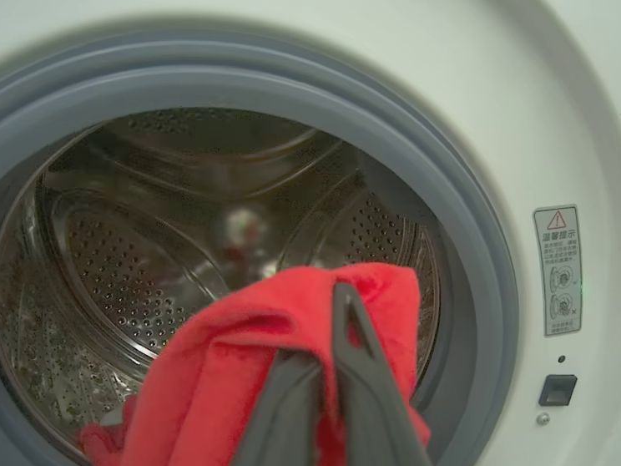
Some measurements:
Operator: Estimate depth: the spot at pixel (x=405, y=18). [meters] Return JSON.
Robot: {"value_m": 0.170}
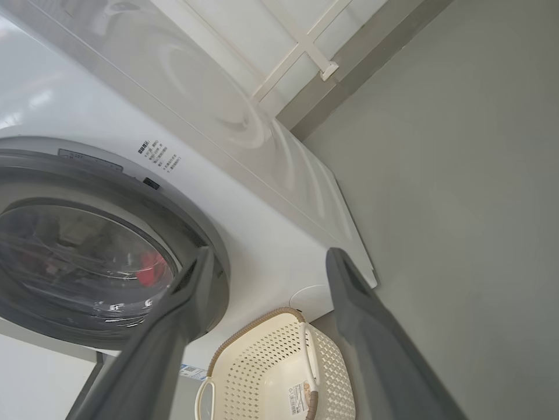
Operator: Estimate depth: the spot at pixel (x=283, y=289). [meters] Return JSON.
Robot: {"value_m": 0.547}
